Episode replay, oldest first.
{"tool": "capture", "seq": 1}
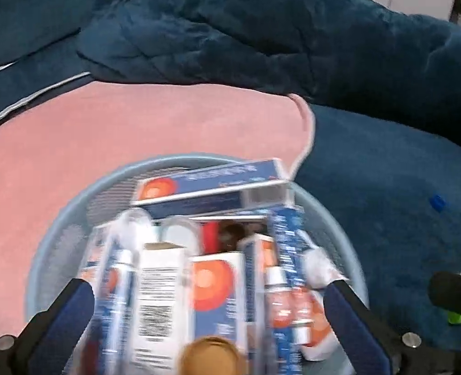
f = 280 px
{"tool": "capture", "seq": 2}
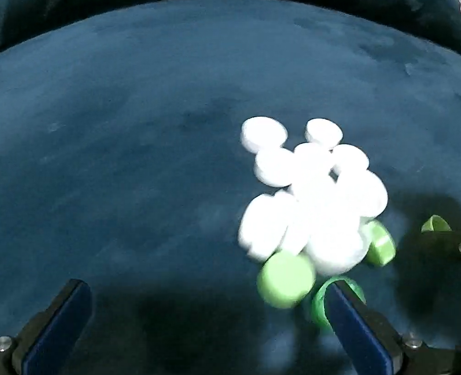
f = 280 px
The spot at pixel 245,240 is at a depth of fifteen centimetres.
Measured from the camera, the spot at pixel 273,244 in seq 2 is fourteen centimetres away.
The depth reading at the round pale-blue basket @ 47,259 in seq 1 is seventeen centimetres.
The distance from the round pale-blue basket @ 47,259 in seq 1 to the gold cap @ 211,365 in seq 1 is fourteen centimetres.
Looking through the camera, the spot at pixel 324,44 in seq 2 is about thirty-two centimetres away.
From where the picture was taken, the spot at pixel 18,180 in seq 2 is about seventeen centimetres away.
